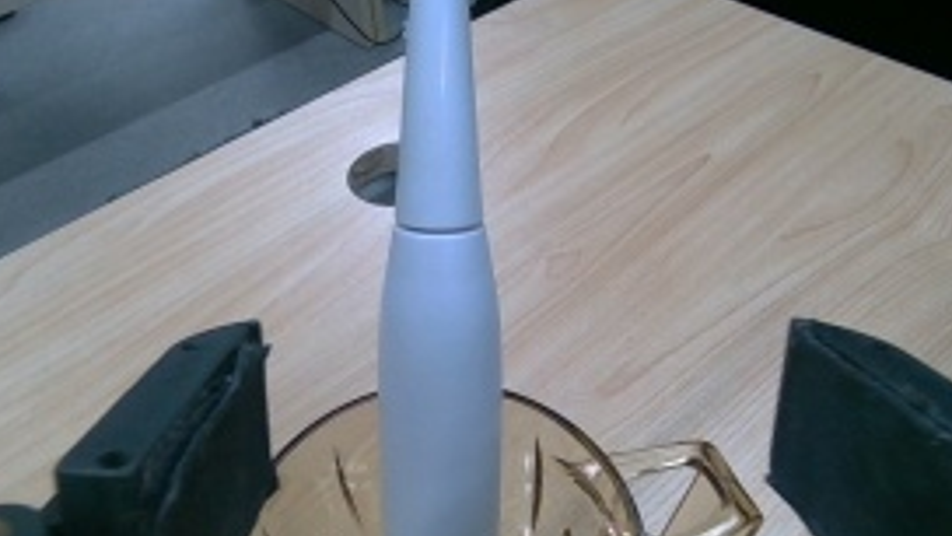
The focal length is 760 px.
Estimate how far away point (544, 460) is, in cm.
16.2
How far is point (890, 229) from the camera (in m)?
0.32
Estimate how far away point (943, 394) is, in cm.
7.6
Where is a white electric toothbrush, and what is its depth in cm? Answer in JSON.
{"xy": [439, 317], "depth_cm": 12.9}
